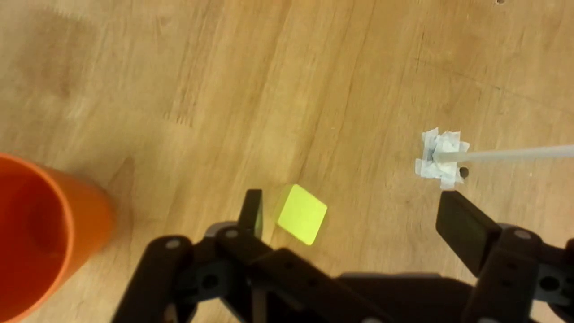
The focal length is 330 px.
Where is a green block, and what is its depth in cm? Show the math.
Pixel: (303, 210)
Endpoints: (288, 231), (313, 195)
Size in pixels = √((313 − 288)² + (231 − 195)²) = 44 px
True size ≈ 2.8 cm
Distance from the camera = focal length × true size / size in pixels = 330 × 2.8 / 44 = 21.0 cm
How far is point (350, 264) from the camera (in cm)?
25.6
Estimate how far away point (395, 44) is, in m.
0.273
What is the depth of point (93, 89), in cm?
23.2
